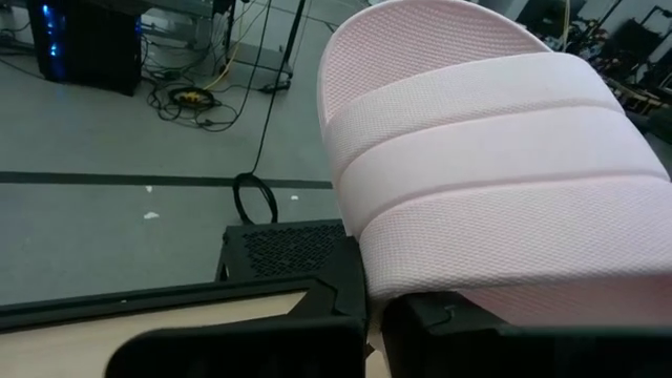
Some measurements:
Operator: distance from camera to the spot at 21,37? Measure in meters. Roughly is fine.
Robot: 2.0
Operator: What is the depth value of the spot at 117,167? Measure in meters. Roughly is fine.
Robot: 1.7
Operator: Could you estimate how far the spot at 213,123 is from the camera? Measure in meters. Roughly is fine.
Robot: 2.2
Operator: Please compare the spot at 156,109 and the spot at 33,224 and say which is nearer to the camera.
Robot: spot at 33,224
